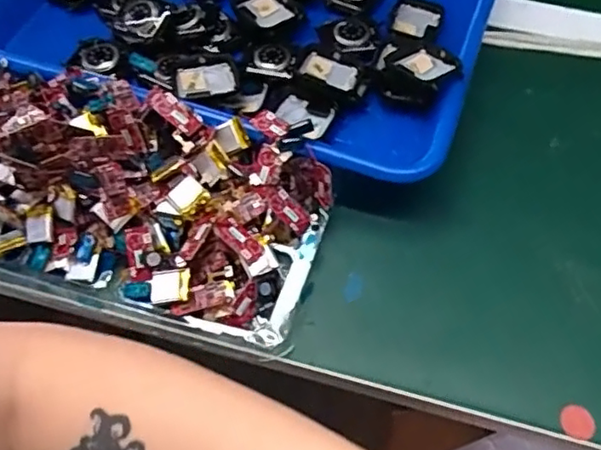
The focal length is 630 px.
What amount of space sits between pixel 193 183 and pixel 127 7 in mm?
178

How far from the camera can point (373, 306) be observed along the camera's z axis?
35.7cm

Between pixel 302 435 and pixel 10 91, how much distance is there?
0.299m

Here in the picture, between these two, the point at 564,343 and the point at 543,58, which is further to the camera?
the point at 543,58

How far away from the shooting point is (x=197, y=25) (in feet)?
1.431

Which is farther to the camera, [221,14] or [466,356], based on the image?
[221,14]

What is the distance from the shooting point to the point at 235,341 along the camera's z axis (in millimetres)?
340

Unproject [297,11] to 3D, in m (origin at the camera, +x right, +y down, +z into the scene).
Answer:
(-0.002, -0.155, 0.445)

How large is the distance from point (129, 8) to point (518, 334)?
351 millimetres

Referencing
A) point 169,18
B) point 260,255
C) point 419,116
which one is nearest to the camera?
point 260,255

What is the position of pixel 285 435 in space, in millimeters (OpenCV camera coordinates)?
(-6, 83, 255)

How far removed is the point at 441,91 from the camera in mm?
376

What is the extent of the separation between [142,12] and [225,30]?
0.059 m

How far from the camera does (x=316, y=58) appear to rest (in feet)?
1.339

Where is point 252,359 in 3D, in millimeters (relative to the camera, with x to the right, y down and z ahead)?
(-25, 71, 339)

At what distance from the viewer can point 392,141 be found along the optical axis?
39.0 centimetres

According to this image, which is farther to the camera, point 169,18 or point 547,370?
point 169,18

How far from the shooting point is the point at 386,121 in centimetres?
39.9

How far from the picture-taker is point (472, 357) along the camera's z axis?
0.352m

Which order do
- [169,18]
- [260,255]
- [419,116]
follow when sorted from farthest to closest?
[169,18]
[419,116]
[260,255]

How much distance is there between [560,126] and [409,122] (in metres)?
0.105

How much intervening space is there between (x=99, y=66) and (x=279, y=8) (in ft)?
0.431

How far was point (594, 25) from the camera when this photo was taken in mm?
472
